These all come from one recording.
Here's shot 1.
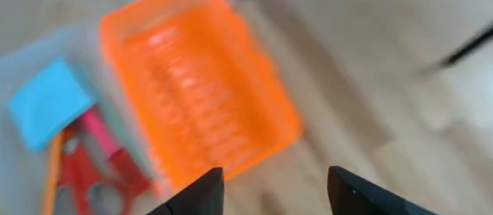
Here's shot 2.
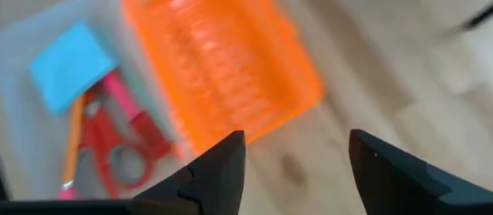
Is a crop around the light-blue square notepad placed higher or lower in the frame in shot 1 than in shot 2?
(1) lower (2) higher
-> (1)
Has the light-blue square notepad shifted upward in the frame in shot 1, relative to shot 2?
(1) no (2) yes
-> (1)
